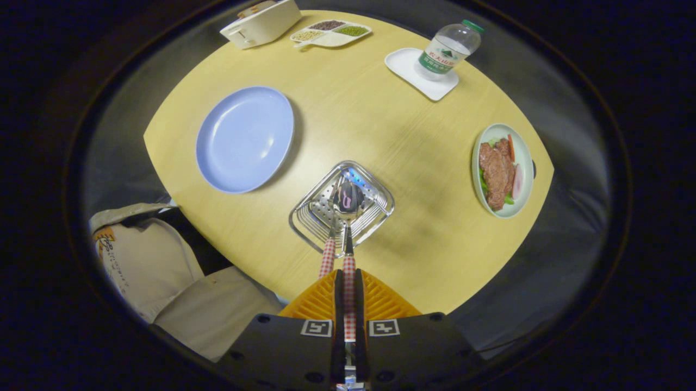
From the look of it, the spot at (398, 123) is 26.7 cm from the camera.
The spot at (224, 245) and the spot at (444, 114) sit about 54.1 cm from each other.
The spot at (258, 131) appears at a camera distance of 25.7 cm.
Seen from the camera, the spot at (224, 245) lies at a depth of 30.6 cm.
The spot at (444, 114) lies at roughly 26.1 cm from the camera.
